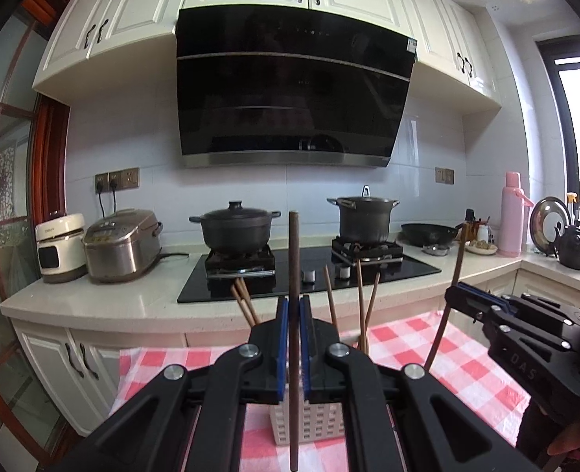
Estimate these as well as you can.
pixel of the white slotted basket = x=315, y=422
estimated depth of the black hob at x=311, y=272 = 0.636 meters.
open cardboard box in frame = NO.
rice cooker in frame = YES.
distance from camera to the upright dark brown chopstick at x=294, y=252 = 0.126 meters.
